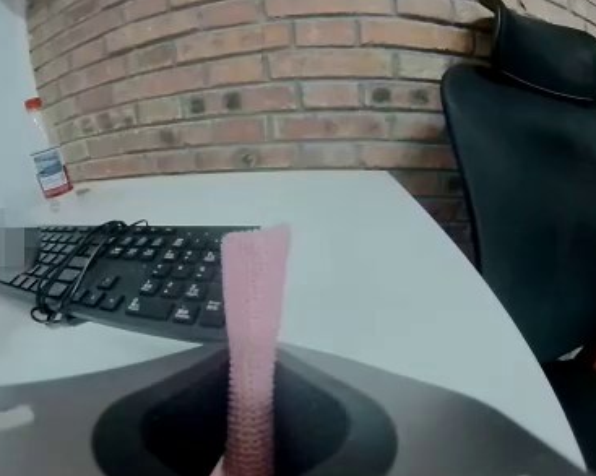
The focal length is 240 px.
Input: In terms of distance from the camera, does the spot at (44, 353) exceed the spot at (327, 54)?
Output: no
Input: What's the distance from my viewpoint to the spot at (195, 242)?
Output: 20.7 cm
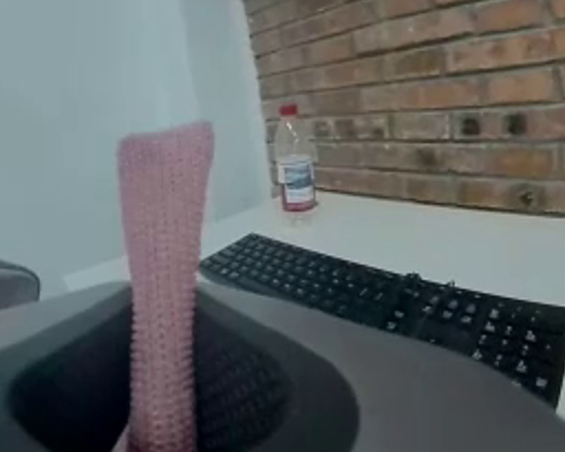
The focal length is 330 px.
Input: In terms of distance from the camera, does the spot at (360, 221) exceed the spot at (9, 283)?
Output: yes
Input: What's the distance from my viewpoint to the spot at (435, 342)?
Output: 31.9 cm
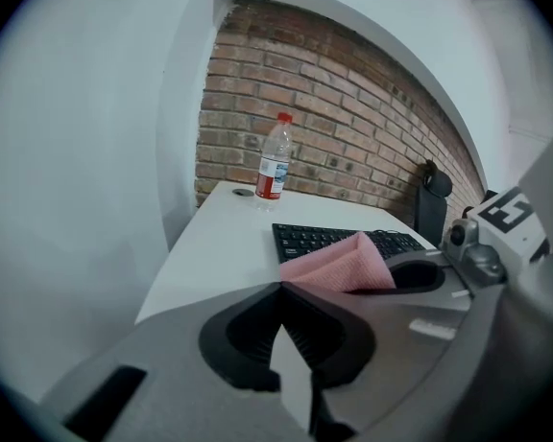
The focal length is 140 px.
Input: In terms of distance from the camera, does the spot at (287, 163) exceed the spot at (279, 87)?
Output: no
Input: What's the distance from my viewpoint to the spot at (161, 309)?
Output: 11.2 cm
